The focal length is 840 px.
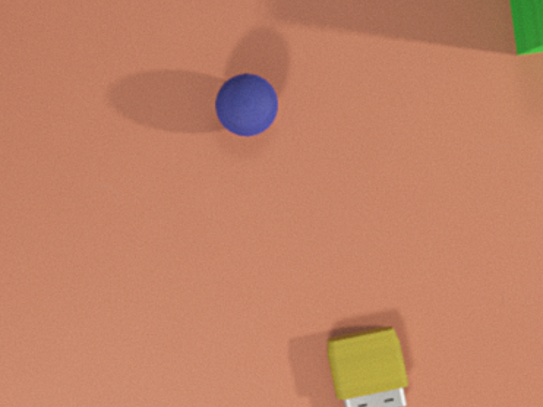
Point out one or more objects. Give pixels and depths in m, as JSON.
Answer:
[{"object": "plug", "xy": [368, 371], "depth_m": 0.408}, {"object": "ball", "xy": [246, 104], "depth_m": 0.380}]

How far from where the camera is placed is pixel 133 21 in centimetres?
40.5

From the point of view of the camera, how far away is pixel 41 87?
0.40 m

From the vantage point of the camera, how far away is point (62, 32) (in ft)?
1.32

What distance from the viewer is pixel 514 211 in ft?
1.38
